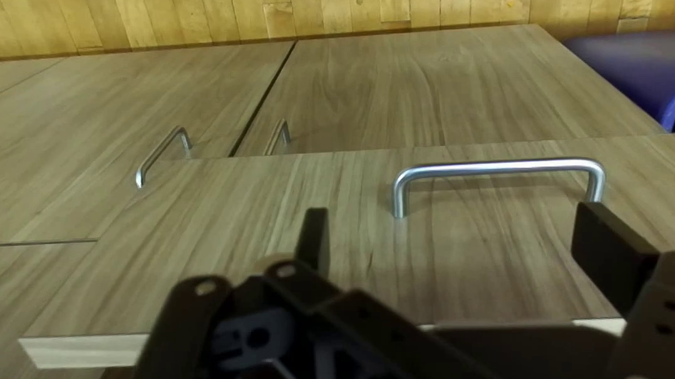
Report the depth value at the spot at (401, 39).
A) 307.3 centimetres
B) 78.9 centimetres
C) 606.5 centimetres
D) 155.7 centimetres
=> B
What is the true 3D distance from the spot at (153, 366) to the spot at (175, 378) in centimetres?
=> 0.6 centimetres
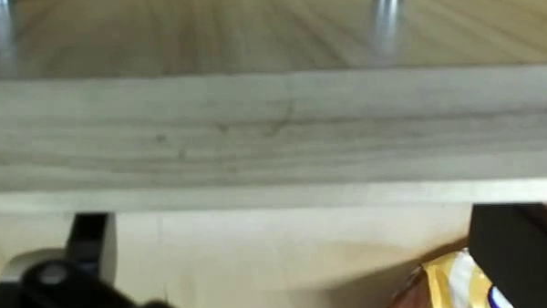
Report the depth value at the spot at (220, 222).
A) 23.6 centimetres
B) 50.2 centimetres
C) 107.0 centimetres
=> A
What is the true 3D distance from the spot at (377, 118) to the spot at (129, 115)?
A) 4.0 centimetres
B) 2.0 centimetres
=> A
